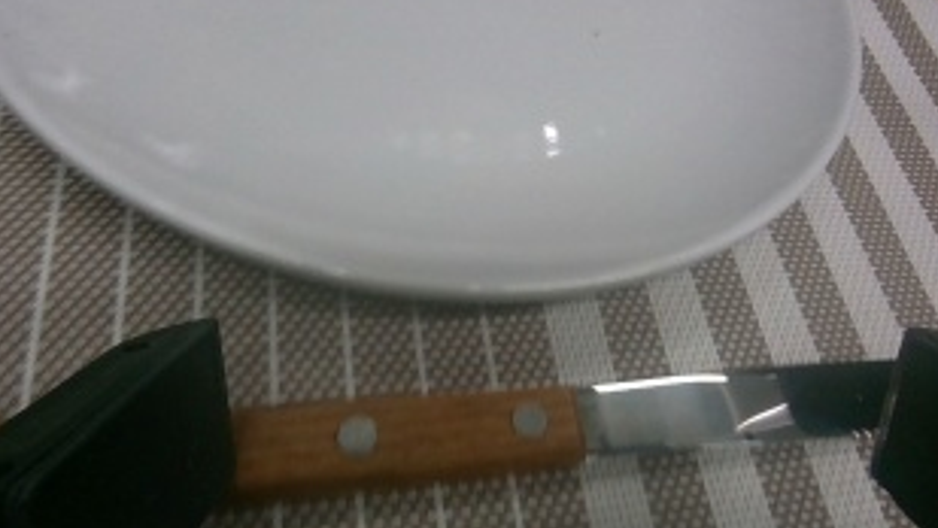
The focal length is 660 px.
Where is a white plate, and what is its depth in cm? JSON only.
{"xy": [435, 128], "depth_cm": 14.3}
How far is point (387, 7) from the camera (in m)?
0.158
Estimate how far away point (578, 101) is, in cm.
15.3
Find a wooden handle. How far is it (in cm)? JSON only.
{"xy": [320, 450], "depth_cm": 9.7}
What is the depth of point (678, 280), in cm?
13.7
